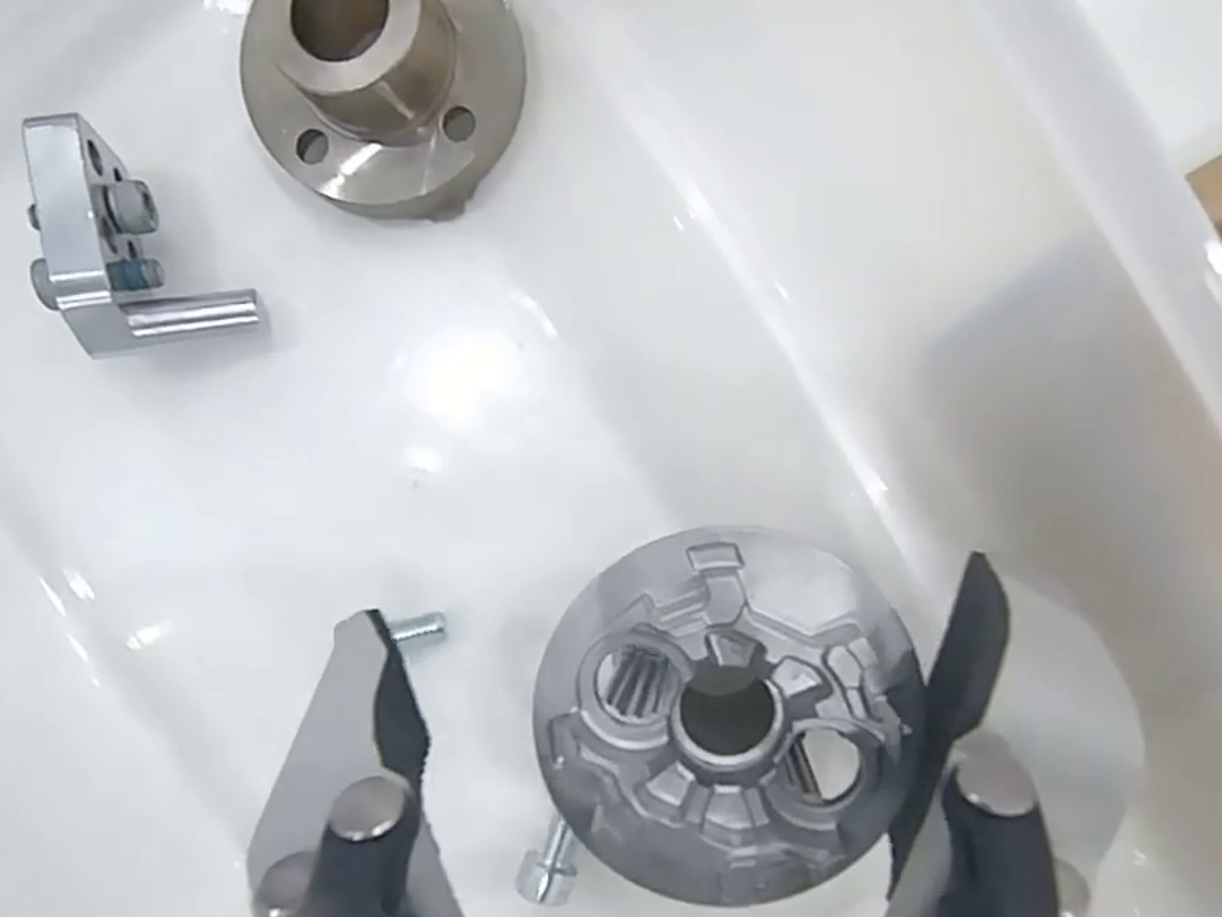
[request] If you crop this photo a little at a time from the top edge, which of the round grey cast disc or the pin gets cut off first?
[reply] the pin
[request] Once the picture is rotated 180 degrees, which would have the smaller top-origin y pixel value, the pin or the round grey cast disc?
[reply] the round grey cast disc
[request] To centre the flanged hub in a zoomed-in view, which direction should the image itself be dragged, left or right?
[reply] right
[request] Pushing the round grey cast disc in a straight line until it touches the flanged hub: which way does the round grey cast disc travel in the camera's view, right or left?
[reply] left
